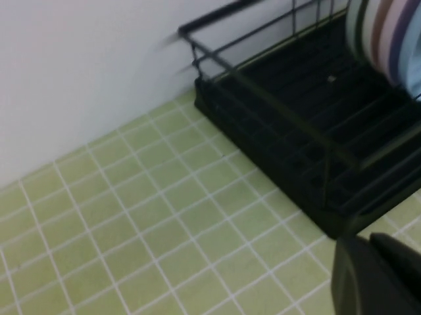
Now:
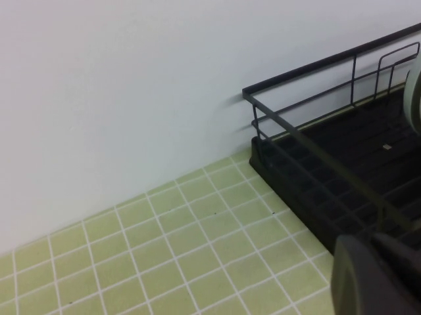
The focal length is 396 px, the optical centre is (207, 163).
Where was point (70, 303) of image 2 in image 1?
[18, 266]
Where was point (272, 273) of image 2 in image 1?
[226, 216]
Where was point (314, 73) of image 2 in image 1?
[255, 4]
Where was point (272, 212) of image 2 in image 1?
[222, 154]
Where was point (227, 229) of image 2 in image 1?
[177, 176]
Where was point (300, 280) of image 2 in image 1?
[252, 219]
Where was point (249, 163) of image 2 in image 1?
[195, 106]
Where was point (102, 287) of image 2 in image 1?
[51, 247]
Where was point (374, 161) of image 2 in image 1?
[318, 94]
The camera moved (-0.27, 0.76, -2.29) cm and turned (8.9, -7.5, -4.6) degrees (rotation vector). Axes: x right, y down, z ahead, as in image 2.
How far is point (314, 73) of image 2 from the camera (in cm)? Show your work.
Same point in image 1: (255, 4)
Lens distortion: small
Without the rotation = (255, 4) rotated by (-8.9, 7.5, 4.6) degrees = (315, 75)
Disparity in y = 75 − 73 = 2 px, too small to triangulate
Depth ≈ 63.3 cm
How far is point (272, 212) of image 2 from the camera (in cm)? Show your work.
Same point in image 1: (222, 154)
Lens distortion: small
Without the rotation = (222, 154) rotated by (-8.9, 7.5, 4.6) degrees = (273, 220)
Disparity in y = 220 − 212 = 8 px, too small to triangulate
Depth ≈ 57.0 cm
